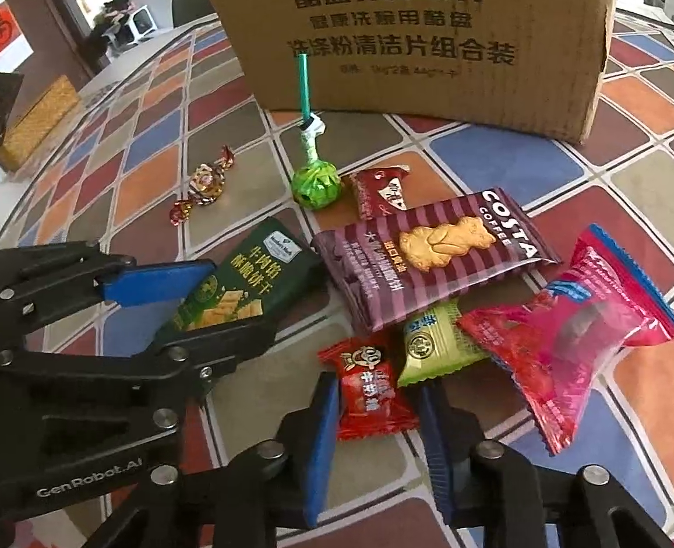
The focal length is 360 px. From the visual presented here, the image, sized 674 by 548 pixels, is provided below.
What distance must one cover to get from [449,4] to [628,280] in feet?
0.47

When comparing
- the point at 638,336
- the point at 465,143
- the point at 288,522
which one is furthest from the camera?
the point at 465,143

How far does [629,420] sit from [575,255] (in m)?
0.07

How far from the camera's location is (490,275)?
0.398 ft

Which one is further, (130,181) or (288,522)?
(130,181)

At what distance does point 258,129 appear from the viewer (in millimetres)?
248

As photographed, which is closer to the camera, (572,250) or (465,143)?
(572,250)

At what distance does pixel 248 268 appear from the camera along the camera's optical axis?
0.515 feet

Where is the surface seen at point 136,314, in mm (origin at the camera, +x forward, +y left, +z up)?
(185, 118, -22)

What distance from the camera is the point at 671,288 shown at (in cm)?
10.7

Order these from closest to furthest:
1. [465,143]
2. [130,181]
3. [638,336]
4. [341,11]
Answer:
[638,336] → [341,11] → [465,143] → [130,181]

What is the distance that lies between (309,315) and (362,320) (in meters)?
0.04

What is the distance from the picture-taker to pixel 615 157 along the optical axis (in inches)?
5.98

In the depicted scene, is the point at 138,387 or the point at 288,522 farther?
the point at 138,387

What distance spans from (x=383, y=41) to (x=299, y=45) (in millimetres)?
56

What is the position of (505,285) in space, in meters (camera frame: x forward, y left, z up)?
(0.133, -0.067, -0.005)

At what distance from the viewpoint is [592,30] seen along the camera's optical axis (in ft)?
0.33

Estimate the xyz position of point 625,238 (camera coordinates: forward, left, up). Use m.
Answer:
(0.127, -0.133, 0.018)

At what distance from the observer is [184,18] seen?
0.78 m

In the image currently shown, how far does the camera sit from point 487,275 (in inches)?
4.77

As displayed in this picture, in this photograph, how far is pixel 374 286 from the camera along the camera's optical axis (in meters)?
0.12

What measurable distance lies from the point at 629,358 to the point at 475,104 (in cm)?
15.3

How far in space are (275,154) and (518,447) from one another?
0.21 meters
